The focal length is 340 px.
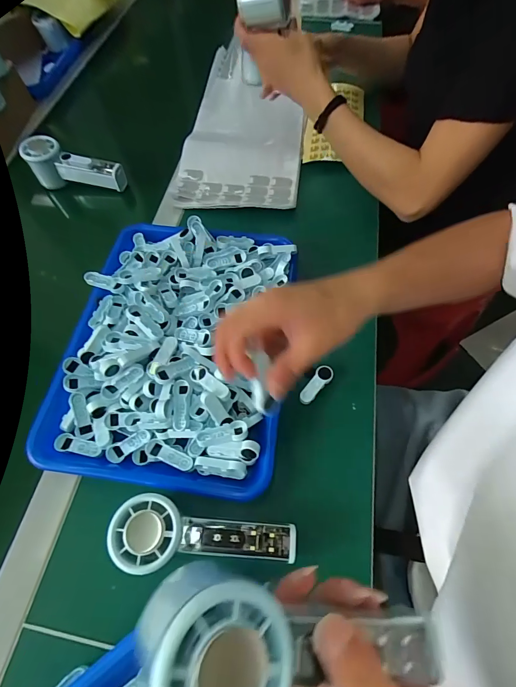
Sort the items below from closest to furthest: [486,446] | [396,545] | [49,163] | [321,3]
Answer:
[486,446] < [396,545] < [49,163] < [321,3]

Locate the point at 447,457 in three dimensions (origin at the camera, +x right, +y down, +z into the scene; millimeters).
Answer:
(171, 103, 308)

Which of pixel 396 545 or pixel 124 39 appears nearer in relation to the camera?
pixel 396 545

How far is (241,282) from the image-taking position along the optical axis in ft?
1.334

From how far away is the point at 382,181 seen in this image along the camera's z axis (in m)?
0.456

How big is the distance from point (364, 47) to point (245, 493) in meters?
0.712

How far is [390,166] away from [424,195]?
6.0 cm

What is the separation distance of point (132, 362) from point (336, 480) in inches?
10.07

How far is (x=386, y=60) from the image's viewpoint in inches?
24.13

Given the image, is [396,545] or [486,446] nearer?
[486,446]

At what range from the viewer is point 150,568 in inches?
10.52

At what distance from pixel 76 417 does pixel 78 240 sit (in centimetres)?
84.7

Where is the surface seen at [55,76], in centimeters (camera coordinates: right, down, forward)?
(-40.2, -53.2, 67.8)

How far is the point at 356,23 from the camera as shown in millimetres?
753

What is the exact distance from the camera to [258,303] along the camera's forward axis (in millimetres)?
254

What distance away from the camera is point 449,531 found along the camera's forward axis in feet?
0.952

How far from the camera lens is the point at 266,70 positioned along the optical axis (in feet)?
1.505

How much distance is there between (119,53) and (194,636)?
1213 mm

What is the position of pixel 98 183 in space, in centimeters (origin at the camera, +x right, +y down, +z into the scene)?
(-24.9, -25.1, 53.4)

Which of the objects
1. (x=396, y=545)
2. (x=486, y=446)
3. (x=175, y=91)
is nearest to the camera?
(x=486, y=446)

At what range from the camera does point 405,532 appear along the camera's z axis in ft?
1.255

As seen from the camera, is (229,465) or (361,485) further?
(361,485)

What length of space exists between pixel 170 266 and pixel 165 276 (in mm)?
15
